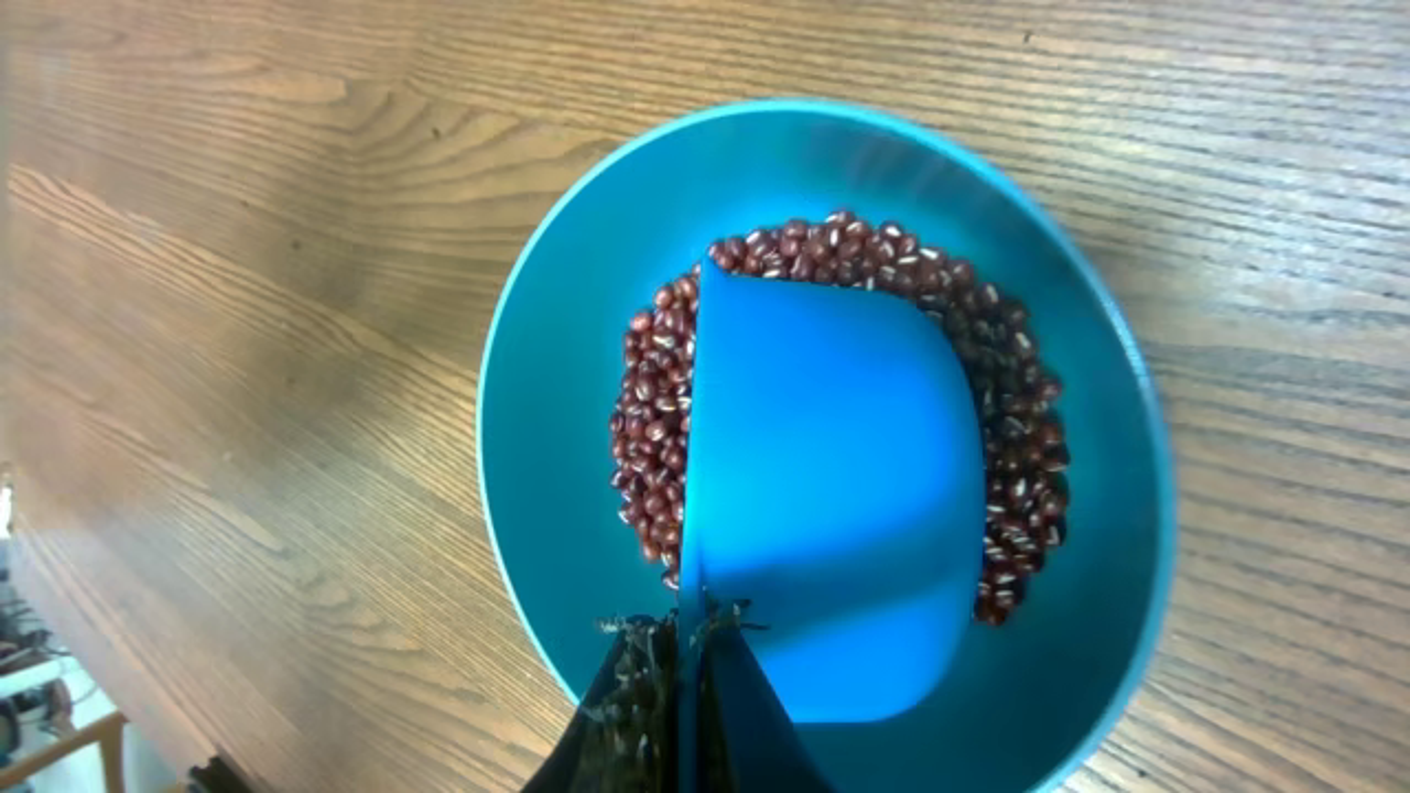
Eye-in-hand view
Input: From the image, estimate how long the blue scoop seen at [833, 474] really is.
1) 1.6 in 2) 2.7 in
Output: 2
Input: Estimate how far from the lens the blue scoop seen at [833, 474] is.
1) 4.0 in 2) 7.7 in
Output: 1
